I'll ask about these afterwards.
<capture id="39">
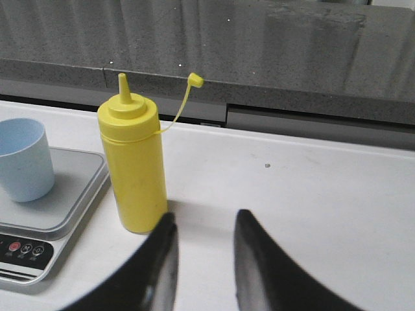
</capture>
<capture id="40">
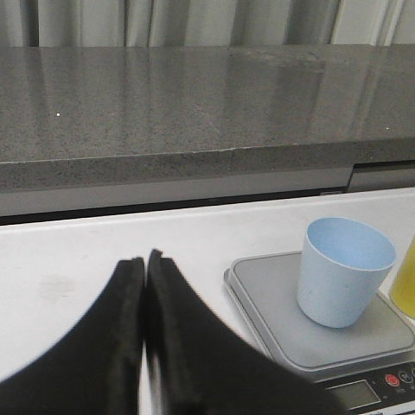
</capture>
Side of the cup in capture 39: left.
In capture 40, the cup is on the right.
